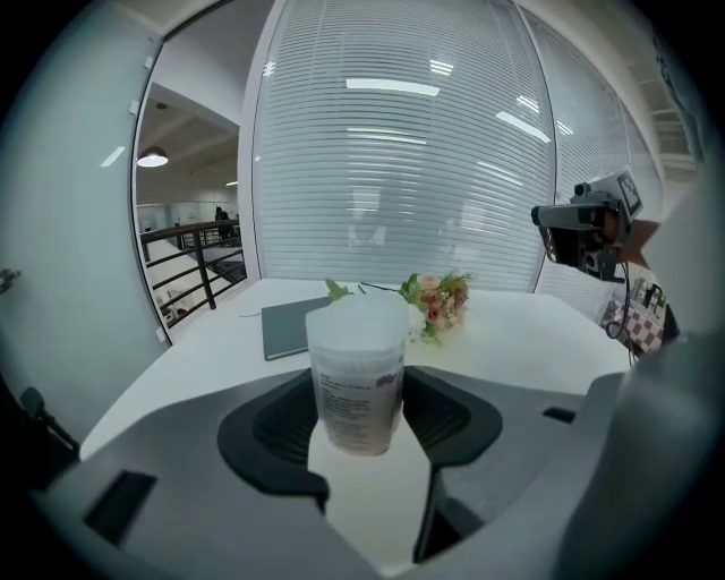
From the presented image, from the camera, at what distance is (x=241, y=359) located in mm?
230

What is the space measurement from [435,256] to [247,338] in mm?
555

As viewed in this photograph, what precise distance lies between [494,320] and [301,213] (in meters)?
0.612

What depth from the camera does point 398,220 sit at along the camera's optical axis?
1.604ft

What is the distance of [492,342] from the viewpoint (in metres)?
0.295

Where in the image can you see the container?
[356, 339]

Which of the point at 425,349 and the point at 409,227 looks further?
the point at 409,227

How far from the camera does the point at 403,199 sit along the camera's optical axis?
1.531 ft

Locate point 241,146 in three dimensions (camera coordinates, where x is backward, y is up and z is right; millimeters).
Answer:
(-363, 431, -365)

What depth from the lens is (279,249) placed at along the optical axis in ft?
1.665

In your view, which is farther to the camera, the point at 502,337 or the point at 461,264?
the point at 461,264

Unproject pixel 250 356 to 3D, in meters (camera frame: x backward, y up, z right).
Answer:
(-0.239, -0.110, -0.181)

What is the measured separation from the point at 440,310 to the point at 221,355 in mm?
402

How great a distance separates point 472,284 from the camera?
562 millimetres

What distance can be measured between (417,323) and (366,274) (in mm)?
314

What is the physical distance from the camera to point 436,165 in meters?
0.426

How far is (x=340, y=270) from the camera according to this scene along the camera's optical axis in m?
0.542

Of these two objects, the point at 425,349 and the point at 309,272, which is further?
the point at 309,272
